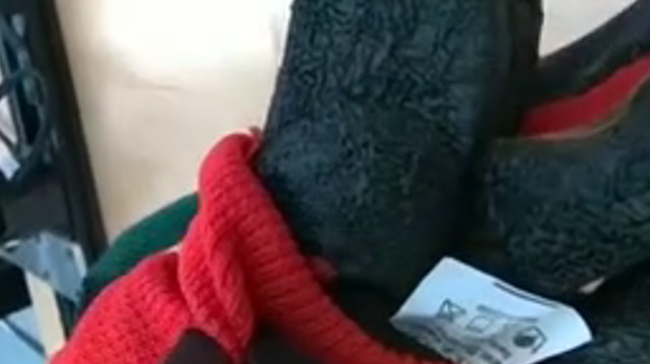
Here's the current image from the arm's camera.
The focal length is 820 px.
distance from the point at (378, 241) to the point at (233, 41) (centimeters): 29
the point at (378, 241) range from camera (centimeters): 11
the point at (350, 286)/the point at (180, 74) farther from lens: point at (180, 74)
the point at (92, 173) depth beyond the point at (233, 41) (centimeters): 16
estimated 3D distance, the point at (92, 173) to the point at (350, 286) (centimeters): 46
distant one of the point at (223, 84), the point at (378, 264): point at (223, 84)
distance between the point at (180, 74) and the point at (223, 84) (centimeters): 4
